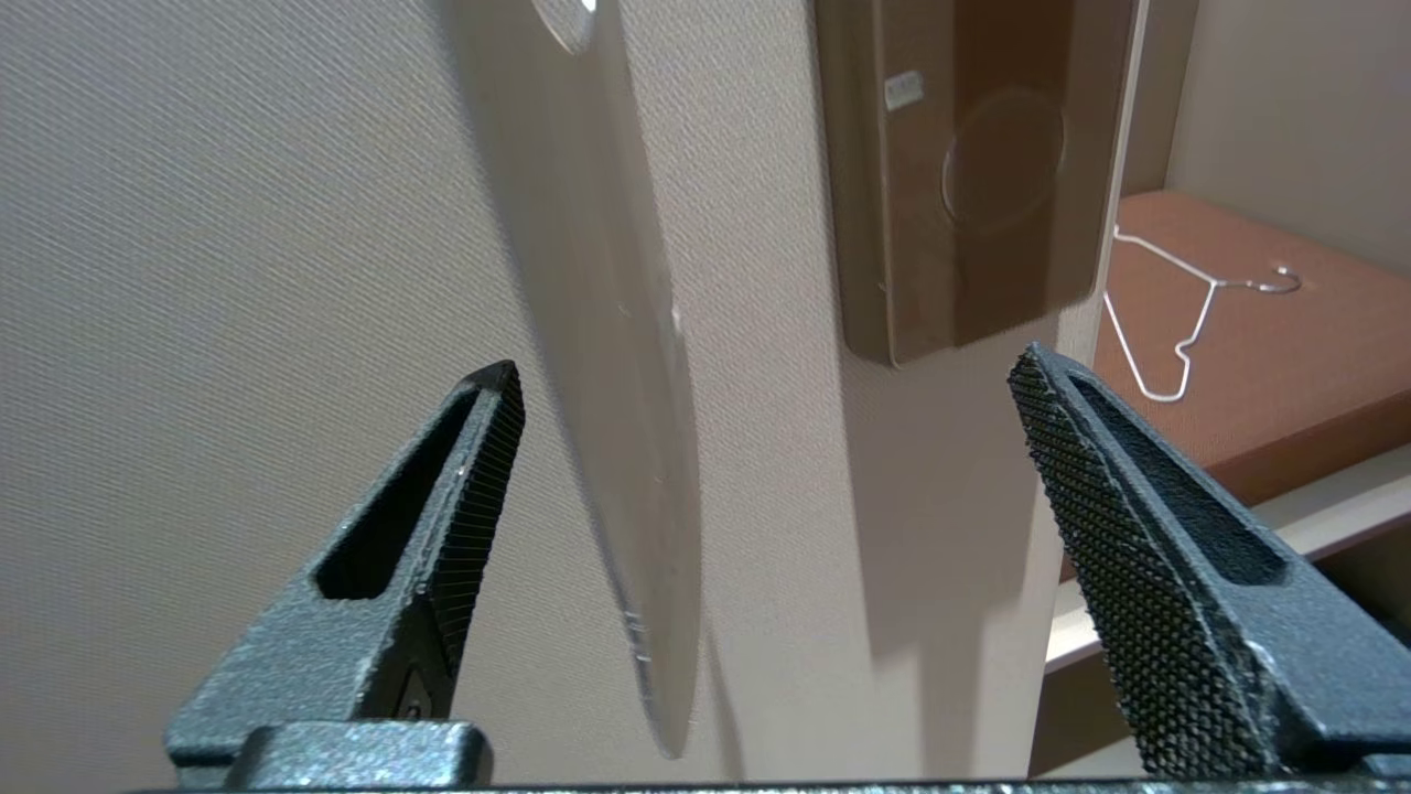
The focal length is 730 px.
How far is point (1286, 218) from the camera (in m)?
0.849
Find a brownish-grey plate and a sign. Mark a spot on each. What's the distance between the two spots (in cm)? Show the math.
Brownish-grey plate: pixel (970, 176), depth ≈ 17.4 cm
Sign: pixel (645, 464), depth ≈ 22.0 cm
Difference across the image ≈ 11.0 cm
Depth difference = 22.0 - 17.4 = 4.6 cm
Straight-line distance = sqrt(difference across the image^2 + depth difference^2) = sqrt(11.0^2 + 4.6^2) = 11.9 cm
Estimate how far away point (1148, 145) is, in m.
0.987
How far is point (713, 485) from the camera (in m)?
0.239
